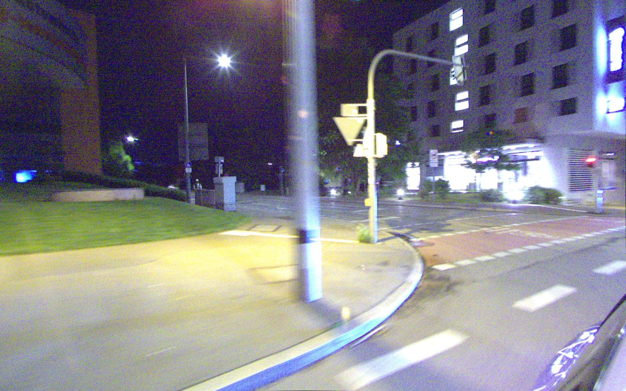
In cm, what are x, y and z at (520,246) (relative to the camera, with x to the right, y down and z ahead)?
(531, 132, 812)

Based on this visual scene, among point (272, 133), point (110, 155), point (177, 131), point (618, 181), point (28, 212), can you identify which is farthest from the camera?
point (272, 133)

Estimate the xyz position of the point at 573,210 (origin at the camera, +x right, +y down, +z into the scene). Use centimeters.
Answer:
(1404, 96, 1718)

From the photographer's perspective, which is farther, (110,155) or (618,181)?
(110,155)

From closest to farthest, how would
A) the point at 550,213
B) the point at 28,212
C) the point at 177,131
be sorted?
the point at 28,212
the point at 550,213
the point at 177,131

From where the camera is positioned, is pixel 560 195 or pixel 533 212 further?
pixel 560 195

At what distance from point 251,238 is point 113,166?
44.1 meters

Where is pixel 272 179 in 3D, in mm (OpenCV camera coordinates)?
(-7370, -2424, 65649)

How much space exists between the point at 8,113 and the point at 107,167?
15148 mm

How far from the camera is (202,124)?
22.9 meters

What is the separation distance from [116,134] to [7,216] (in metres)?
42.1

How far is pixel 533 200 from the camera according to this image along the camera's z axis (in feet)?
68.9

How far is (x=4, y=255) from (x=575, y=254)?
11657 mm

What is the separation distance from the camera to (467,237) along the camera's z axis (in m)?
9.58

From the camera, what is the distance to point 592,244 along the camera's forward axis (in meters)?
8.44

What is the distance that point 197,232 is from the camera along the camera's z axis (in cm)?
898

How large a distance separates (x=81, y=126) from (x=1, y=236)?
109 feet

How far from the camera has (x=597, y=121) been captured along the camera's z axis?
24584mm

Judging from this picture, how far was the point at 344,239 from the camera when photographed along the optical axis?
9.01 meters

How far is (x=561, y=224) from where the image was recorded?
1192cm

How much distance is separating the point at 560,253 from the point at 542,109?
26287mm

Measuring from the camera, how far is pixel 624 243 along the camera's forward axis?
27.4 feet

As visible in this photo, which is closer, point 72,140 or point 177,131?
point 177,131
